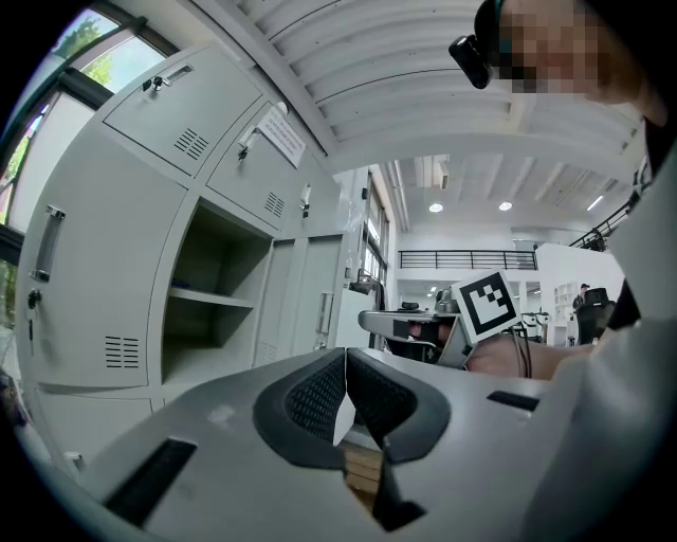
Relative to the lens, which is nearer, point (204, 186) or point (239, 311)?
point (204, 186)

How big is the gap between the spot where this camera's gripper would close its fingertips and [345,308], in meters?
0.690

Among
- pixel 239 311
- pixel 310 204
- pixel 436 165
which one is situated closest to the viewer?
pixel 239 311

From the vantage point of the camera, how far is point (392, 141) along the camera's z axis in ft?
4.014

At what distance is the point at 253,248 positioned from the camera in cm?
54.3

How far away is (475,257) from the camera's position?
487.1 cm

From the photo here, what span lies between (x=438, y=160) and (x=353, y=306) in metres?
4.868

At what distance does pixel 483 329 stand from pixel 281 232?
0.543 m

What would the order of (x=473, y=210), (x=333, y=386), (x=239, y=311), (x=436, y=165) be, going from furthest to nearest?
(x=473, y=210) > (x=436, y=165) > (x=239, y=311) > (x=333, y=386)

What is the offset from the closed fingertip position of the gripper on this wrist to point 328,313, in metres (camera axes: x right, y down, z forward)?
(-0.037, 0.042, 0.236)

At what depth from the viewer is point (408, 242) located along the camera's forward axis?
614.5 centimetres

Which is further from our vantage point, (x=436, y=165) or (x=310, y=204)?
(x=436, y=165)

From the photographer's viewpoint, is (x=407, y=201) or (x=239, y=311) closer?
(x=239, y=311)

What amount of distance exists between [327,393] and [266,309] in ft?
1.382

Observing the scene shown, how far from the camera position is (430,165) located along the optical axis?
371.9cm

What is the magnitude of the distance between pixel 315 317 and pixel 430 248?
648.1cm

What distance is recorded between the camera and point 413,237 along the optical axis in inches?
240.50

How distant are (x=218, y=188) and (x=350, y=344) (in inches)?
33.69

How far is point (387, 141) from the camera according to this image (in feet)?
4.108

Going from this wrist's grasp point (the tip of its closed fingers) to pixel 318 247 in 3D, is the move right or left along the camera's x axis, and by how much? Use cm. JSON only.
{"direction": "left", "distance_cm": 6.6}

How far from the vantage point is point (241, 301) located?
1.426ft

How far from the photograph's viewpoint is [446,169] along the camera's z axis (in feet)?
11.604

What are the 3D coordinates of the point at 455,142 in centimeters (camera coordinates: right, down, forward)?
(98.5, -111.2, 98.6)

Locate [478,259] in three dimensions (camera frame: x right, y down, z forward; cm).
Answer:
(500.9, -39.3, 480.1)

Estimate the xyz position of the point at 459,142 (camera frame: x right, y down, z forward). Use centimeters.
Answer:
(101.8, -110.8, 96.8)

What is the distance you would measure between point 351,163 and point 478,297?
185.1 centimetres

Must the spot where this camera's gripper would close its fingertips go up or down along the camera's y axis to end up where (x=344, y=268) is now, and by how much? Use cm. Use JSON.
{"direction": "up", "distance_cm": 5.9}
